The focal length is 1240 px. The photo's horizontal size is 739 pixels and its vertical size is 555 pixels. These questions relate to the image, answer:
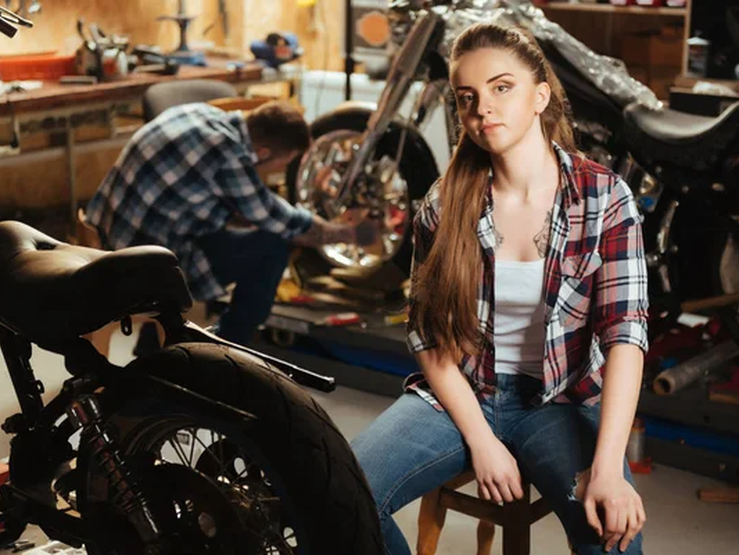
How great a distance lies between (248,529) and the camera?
2007 millimetres

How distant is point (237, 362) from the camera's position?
6.52ft

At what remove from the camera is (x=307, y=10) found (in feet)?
24.3

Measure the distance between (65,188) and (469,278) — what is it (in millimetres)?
4581

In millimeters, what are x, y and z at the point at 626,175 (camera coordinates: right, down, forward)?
(779, -310, 3768)

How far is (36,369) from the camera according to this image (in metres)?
4.19

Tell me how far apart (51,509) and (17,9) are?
13.3ft

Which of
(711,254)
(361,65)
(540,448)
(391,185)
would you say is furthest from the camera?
(361,65)

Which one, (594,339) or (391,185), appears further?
(391,185)

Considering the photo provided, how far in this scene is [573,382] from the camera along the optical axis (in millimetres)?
2220

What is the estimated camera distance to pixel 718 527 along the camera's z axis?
3172mm

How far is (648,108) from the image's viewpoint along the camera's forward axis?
3685mm

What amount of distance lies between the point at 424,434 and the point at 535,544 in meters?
0.96

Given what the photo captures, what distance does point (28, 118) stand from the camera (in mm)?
5041

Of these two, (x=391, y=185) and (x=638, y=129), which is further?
(x=391, y=185)

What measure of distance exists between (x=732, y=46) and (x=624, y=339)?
3.91 m

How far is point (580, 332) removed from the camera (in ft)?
7.28

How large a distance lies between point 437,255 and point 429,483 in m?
0.41

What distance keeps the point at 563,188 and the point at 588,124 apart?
173 centimetres

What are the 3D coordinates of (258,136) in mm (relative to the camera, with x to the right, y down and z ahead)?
(-333, -422, 3707)

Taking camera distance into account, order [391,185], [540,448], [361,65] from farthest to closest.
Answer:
[361,65], [391,185], [540,448]

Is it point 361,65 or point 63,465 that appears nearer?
point 63,465

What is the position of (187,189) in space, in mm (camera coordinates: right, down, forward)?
(-539, -261, 3663)
